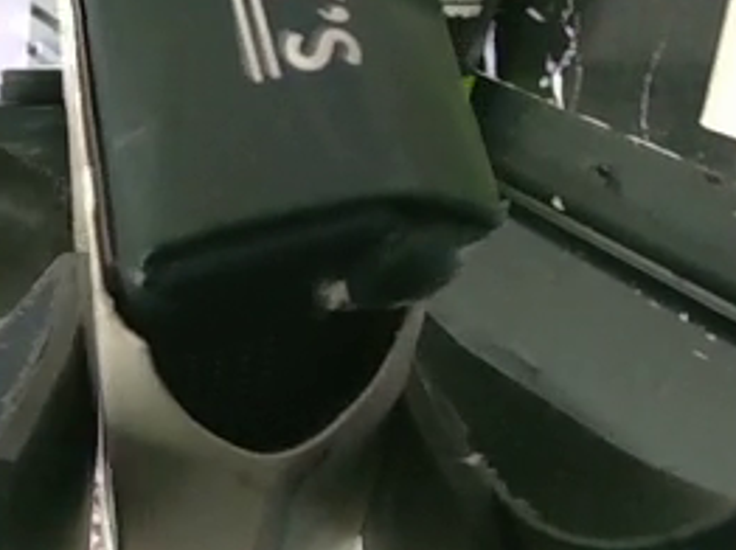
How far does the spot at pixel (355, 133) lie from the point of view of this shot? Measure in millimetres.
Answer: 80mm
Looking at this photo, what's the depth of the spot at pixel (290, 88)? Measure in millimetres.
Answer: 81mm
what depth is the spot at pixel (630, 242) at
Measure in millimetres.
Answer: 371mm
what is distance of the spot at pixel (299, 298) to the camera
Measure in millimetres.
Answer: 84mm
Depth ordering question: the spot at pixel (358, 360) in front of the spot at pixel (543, 366) relative to the camera?
Answer: Yes
Give the 3D distance separating the spot at pixel (358, 360) and the spot at pixel (630, 242). Measure in millimetres.
Answer: 289mm
Let me know whether the spot at pixel (307, 116) is farther from the camera than 50mm.
Answer: Yes
